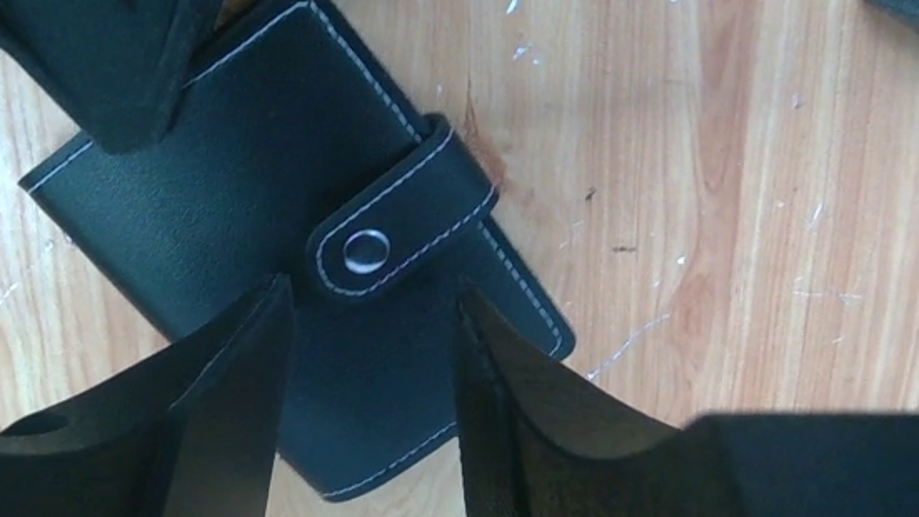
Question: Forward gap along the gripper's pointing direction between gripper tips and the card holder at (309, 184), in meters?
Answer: It's 0.016 meters.

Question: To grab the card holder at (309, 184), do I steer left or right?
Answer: The card holder at (309, 184)? left.

